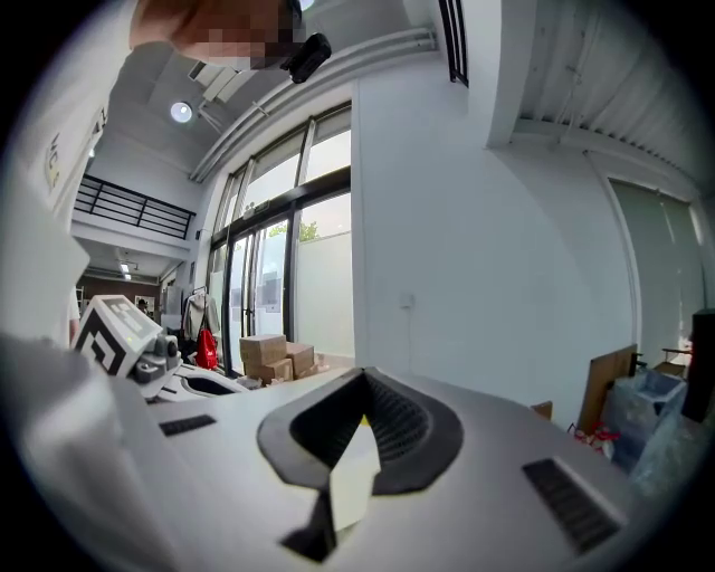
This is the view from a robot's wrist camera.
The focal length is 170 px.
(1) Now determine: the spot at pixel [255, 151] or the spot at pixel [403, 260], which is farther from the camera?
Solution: The spot at pixel [255, 151]
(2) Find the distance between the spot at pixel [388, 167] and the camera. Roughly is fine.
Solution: 125 centimetres
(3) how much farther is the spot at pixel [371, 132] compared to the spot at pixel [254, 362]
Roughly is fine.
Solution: 41 centimetres
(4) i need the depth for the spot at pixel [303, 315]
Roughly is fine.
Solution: 182 centimetres
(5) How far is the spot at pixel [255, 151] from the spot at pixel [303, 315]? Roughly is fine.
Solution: 401 centimetres
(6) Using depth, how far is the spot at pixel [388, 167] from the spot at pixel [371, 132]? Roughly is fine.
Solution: 58 centimetres
